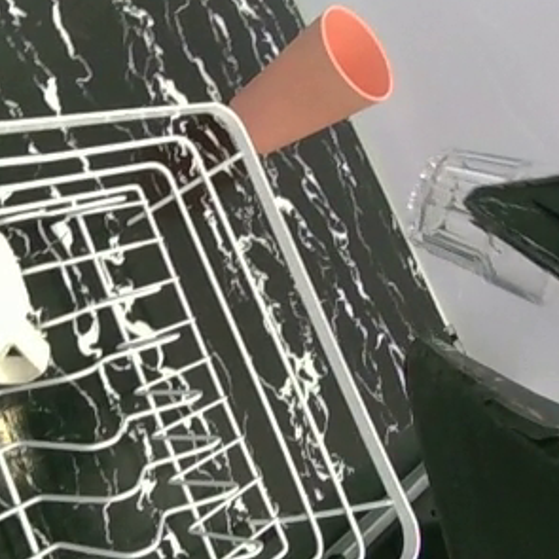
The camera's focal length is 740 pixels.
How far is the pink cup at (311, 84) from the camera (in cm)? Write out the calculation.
Physical span ≈ 7.3 cm
Edge pixels: (288, 46), (334, 122)
Span in the image = √((334 − 288)² + (122 − 46)²) = 89 px
Depth = focal length × physical span / span in the image = 740 × 7.3 / 89 = 60.7 cm
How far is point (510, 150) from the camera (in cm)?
79.0
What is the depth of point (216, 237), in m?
0.600
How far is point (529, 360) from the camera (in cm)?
82.5
